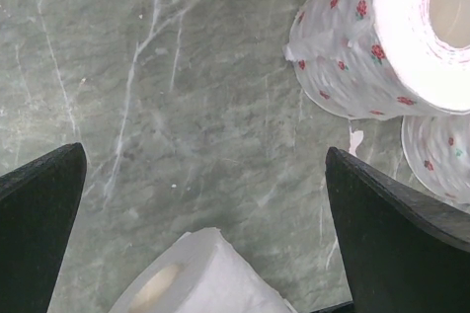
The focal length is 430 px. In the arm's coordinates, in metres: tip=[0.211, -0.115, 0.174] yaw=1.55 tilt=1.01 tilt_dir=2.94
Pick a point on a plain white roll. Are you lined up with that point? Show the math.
Plain white roll: at (409, 36)
Going straight down, the gripper lands at: (149, 151)
Error right in the picture ≈ 0.127 m
Error up in the picture ≈ 0.065 m
Picture right, in the arm's axes = (cos(yaw), sin(yaw)) = (cos(1.55), sin(1.55)) = (0.021, 1.000)
Picture up, in the arm's axes = (-sin(yaw), cos(yaw)) = (-1.000, 0.021)
Move = error right · picture right + error up · picture up = 0.127 · (0.021, 1.000) + 0.065 · (-1.000, 0.021) = (-0.062, 0.128) m
Target = tip + move = (0.211, -0.115) + (-0.062, 0.128) = (0.149, 0.013) m
Length of the move = √((-0.062)² + 0.128²) = 0.142 m
Lined up (within 0.02 m)? 0.142 ≥ 0.02, so no
